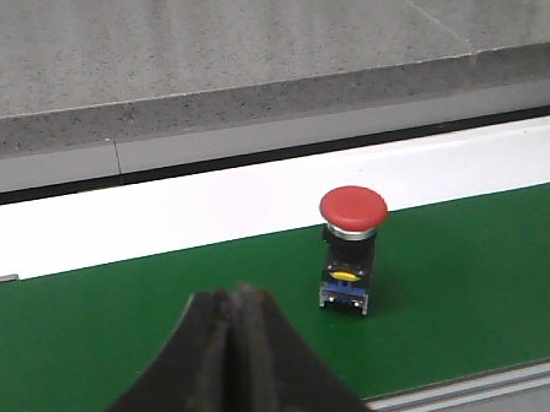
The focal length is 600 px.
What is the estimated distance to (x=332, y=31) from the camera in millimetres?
692

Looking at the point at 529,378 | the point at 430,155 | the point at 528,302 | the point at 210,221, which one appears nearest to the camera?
the point at 529,378

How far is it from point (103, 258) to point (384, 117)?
0.33 meters

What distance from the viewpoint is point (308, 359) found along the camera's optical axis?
0.09 meters

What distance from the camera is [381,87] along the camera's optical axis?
2.060 feet

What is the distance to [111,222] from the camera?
0.57m

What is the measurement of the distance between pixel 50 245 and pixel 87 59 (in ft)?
0.73

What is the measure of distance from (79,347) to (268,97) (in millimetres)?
327

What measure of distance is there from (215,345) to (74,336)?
31.3cm

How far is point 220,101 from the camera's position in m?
0.59

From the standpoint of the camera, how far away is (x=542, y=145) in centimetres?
67.1

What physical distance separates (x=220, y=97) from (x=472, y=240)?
275mm

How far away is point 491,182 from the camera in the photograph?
618mm

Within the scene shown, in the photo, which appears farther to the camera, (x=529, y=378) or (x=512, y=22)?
(x=512, y=22)

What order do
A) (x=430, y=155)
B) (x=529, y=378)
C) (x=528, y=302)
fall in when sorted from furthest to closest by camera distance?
(x=430, y=155) → (x=528, y=302) → (x=529, y=378)

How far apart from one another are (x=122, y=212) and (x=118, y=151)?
0.217 ft

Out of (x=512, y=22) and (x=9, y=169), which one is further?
(x=512, y=22)

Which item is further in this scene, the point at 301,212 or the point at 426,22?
the point at 426,22

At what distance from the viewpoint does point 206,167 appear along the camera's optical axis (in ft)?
2.12

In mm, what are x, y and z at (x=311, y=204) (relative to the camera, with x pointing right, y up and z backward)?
(35, 2, -596)

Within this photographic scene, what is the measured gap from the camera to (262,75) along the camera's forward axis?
605 millimetres

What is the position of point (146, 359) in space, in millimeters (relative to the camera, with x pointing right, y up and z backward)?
(-77, -92, -359)

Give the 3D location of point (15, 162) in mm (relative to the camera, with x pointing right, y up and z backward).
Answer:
(-255, 43, -579)
